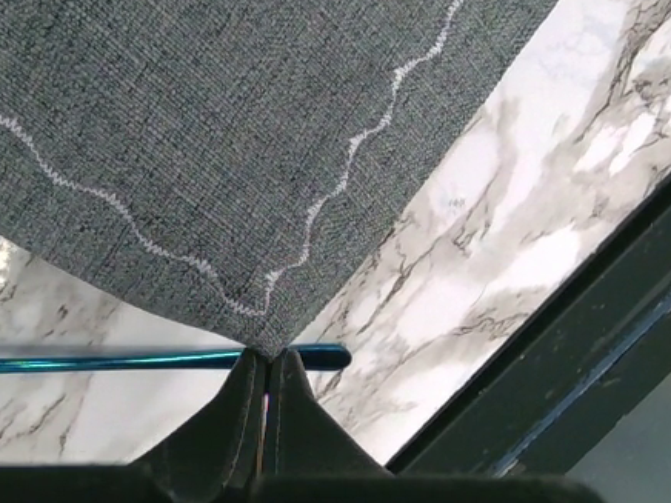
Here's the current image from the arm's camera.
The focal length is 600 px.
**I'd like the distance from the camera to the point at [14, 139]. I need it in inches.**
Approximately 5.5 in.

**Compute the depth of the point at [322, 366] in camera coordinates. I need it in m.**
The camera is 0.229 m from the point at [322, 366].

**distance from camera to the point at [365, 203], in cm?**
It's 18.6 cm away.

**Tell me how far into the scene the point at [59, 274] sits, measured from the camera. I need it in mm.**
I'd estimate 165 mm.

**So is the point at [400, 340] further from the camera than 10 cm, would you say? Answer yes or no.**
yes

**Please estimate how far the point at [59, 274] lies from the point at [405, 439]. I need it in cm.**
I get 18.1 cm.

